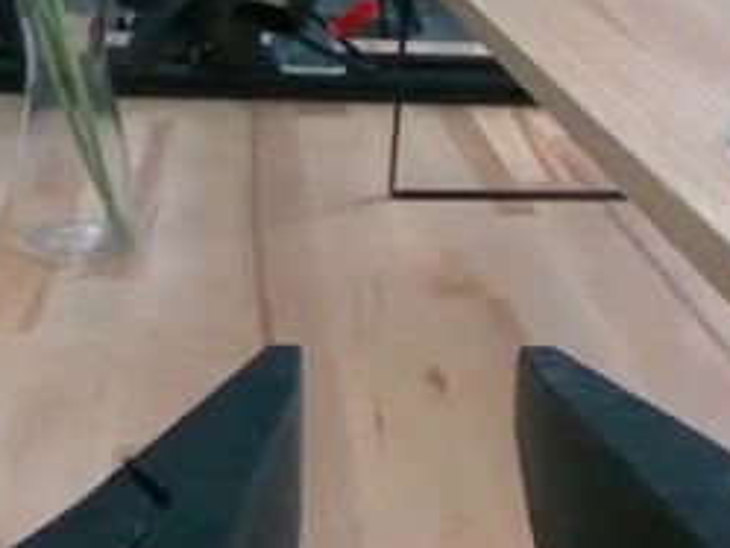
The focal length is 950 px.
Input: Which sits further from the lens, the surface at (420, 306) or the surface at (365, 186)?
A) the surface at (420, 306)
B) the surface at (365, 186)
Output: B
Input: which one is more distant the surface at (183, 7) or the surface at (233, 104)
A) the surface at (183, 7)
B) the surface at (233, 104)
Output: B
Input: Need depth of the surface at (705, 344) from the camera.
A) 181.5 cm
B) 44.8 cm
C) 22.2 cm
D) 90.1 cm
Output: B
Input: Range to the surface at (376, 329)?
A) 85.7 cm
B) 43.9 cm
C) 22.5 cm
Output: B
Input: I'd like to know the distance between the surface at (420, 306) and the surface at (183, 7).
A) 18.3 cm
B) 28.8 cm
Output: A
Input: Camera distance of the surface at (277, 303)?
A) 45.4 cm
B) 90.8 cm
Output: A
